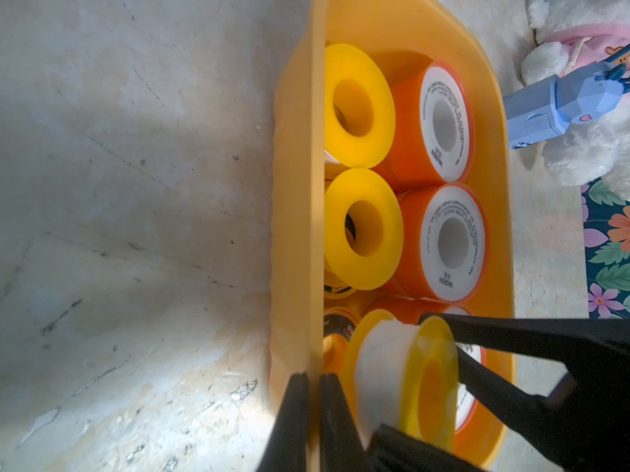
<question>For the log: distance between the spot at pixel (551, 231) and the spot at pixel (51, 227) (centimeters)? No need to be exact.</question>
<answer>around 56 centimeters</answer>
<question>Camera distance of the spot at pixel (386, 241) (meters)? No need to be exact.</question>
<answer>around 0.13 meters</answer>
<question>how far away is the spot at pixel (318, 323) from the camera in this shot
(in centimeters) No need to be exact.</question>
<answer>around 9 centimeters</answer>
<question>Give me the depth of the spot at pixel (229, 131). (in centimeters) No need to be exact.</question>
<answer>around 15 centimeters</answer>
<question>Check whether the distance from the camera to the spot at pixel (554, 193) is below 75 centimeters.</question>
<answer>yes</answer>
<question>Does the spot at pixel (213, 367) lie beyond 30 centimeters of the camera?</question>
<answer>no</answer>
